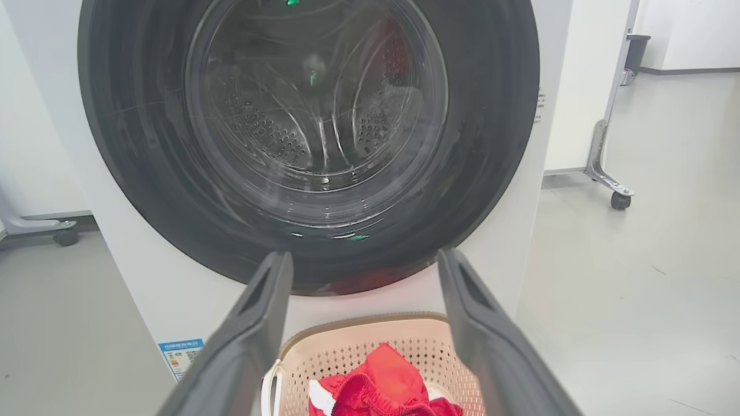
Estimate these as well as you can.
Less than 0.2 m between the lens and the spot at pixel [374, 382]? (Y/N) -> N
Work out which of the spot at pixel [366, 411] and the spot at pixel [194, 401] is closer to the camera. -> spot at pixel [194, 401]
I'm trying to tell which is farther from the camera, the spot at pixel [23, 338] or the spot at pixel [441, 201]. -> spot at pixel [23, 338]
Please report the distance between the lens and the spot at pixel [695, 9]. Give it in m. Number only. -> 2.498
What's the 3D distance the spot at pixel [55, 85] to the spot at pixel [366, 411], in m? Number only. -> 0.440
how far between the spot at pixel [23, 338] and the spot at pixel [374, 382]
Give it in m. Number only. -> 0.741
Tell me the distance from the viewpoint to the spot at pixel [55, 85]. Give it in m. Number only. -> 0.347
